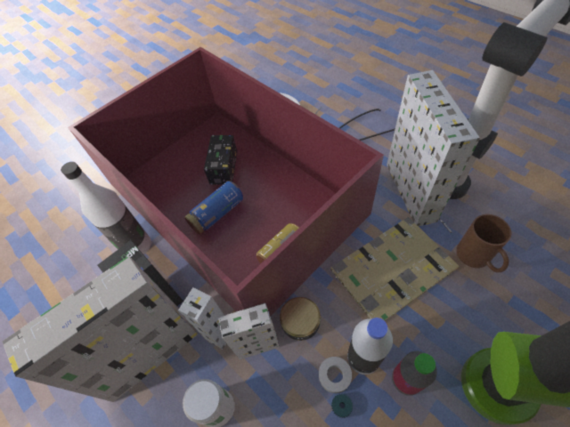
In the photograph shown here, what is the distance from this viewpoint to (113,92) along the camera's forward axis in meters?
1.28

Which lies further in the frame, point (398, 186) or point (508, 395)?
point (398, 186)

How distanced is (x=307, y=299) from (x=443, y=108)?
46.8 centimetres

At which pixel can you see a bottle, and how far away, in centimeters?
(369, 345), 59.7 centimeters

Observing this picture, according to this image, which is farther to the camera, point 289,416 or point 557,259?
point 557,259

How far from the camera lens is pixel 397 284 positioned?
81.4 cm

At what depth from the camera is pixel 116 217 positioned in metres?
0.78

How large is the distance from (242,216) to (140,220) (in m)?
0.27

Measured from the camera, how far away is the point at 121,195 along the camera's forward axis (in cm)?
102.5

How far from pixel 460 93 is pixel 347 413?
3.176 feet

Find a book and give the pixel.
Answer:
(394, 269)

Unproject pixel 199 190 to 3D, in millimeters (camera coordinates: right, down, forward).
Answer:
(-231, -62, 1009)

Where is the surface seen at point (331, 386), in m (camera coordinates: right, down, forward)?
(0.089, 0.329, 0.706)

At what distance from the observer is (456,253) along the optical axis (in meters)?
0.85

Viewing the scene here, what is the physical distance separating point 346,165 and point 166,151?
1.814 ft

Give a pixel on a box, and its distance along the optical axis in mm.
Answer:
(221, 159), 977 mm

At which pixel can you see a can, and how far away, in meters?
[208, 404], 0.611 meters

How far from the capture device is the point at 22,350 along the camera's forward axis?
1.694ft

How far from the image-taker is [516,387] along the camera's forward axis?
0.53 m

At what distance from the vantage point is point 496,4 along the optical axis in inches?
53.20

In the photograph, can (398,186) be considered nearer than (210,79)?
Yes
